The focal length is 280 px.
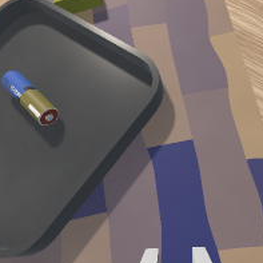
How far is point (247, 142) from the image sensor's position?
0.783 feet

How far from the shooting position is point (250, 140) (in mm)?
238

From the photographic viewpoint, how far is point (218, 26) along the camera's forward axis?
0.294 metres

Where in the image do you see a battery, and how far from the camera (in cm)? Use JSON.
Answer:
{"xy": [30, 98], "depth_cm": 29.6}

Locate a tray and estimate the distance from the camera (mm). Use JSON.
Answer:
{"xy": [3, 143], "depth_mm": 312}

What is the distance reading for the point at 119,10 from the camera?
1.123ft
